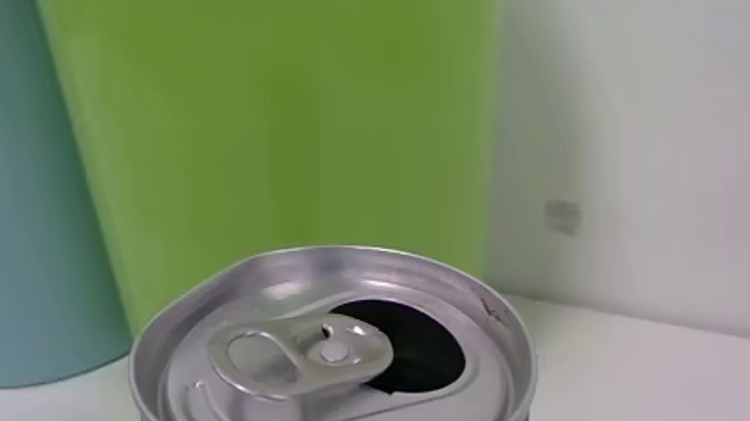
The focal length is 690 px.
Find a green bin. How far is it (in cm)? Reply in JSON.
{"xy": [220, 44], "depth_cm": 17.9}
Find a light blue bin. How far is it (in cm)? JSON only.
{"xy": [13, 260], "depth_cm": 30.3}
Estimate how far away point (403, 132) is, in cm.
20.3
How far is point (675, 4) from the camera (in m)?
0.28
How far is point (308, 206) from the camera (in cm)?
20.5
